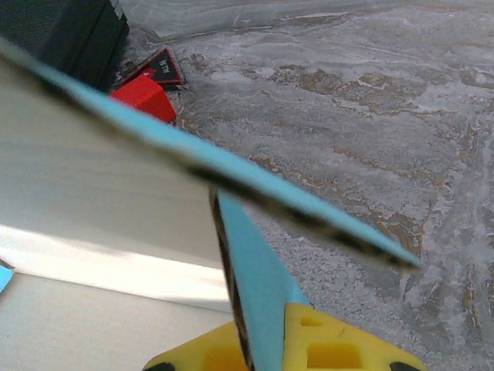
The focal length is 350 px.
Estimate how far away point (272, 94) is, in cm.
28.1
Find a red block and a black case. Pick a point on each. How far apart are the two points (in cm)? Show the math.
Red block: at (142, 93), depth ≈ 25.7 cm
Black case: at (68, 21), depth ≈ 26.7 cm
Difference in the image plane ≈ 8.5 cm
Depth difference = 26.7 − 25.7 = 1.0 cm
Straight-line distance = √(difference in the image plane² + depth difference²) = √(8.5² + 1.0²) = 8.6 cm
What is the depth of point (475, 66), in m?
0.266
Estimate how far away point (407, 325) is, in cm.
17.0
